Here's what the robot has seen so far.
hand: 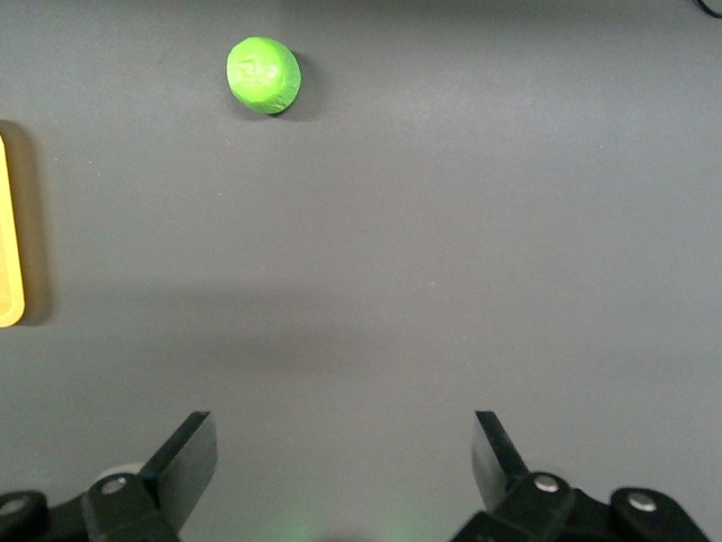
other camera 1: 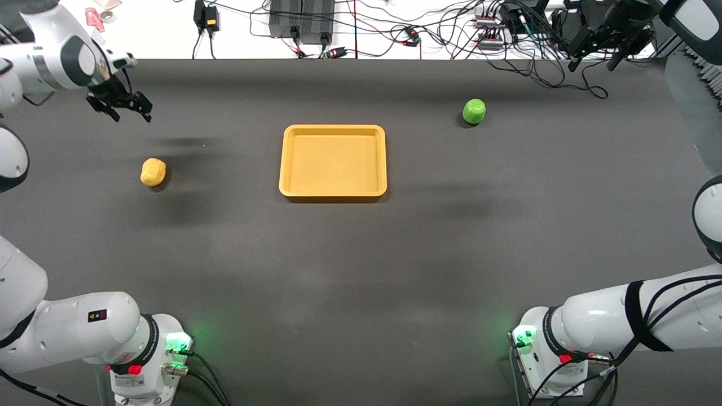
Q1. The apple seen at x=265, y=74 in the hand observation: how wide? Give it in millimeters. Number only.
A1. 79

